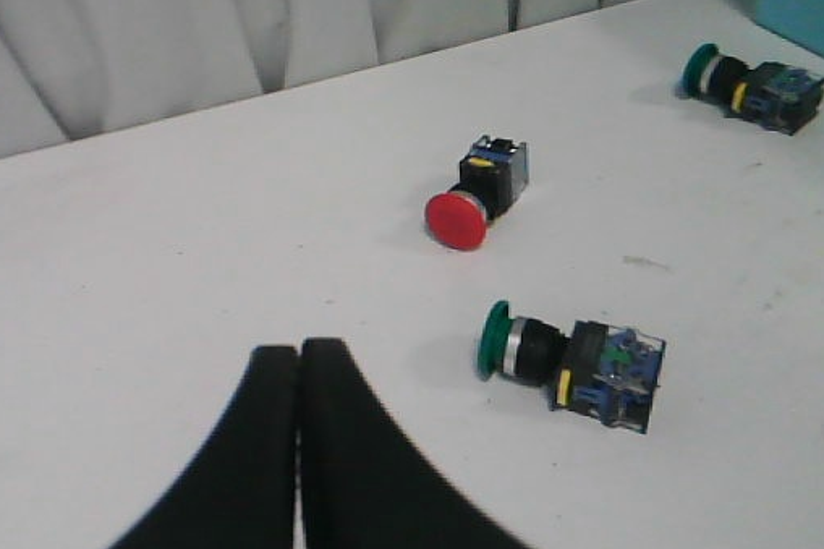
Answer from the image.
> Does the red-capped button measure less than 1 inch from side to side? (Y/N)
N
